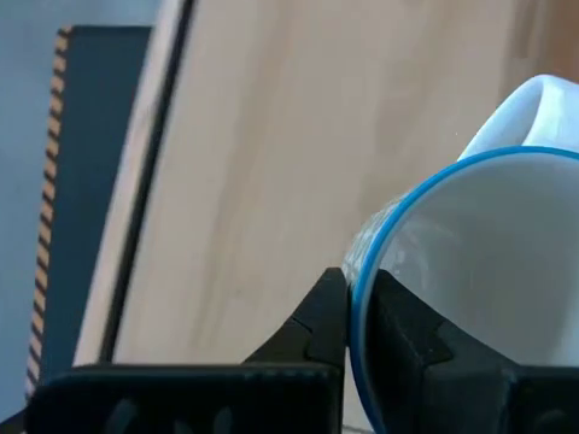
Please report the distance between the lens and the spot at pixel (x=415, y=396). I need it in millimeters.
61 mm

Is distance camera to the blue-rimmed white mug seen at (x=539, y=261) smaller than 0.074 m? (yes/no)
No

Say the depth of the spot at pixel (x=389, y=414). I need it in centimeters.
7.5 cm

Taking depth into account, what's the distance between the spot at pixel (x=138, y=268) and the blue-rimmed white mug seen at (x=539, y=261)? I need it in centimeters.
20.9 cm

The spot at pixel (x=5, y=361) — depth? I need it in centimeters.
116.5 cm

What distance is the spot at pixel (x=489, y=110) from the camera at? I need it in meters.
0.224 m

